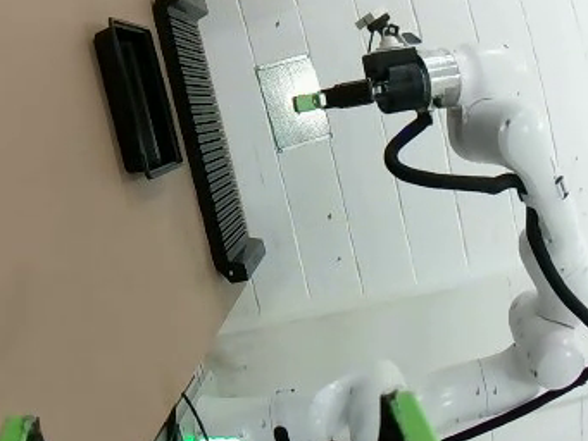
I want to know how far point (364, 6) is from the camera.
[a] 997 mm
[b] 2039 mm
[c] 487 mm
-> [b] 2039 mm
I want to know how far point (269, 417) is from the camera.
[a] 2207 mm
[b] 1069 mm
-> [b] 1069 mm
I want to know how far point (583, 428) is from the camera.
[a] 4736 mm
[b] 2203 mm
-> [b] 2203 mm
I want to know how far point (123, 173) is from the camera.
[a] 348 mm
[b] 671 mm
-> [b] 671 mm
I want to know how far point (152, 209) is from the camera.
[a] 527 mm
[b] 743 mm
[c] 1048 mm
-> [b] 743 mm
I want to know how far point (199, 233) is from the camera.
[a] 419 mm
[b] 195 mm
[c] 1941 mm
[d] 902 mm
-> [d] 902 mm
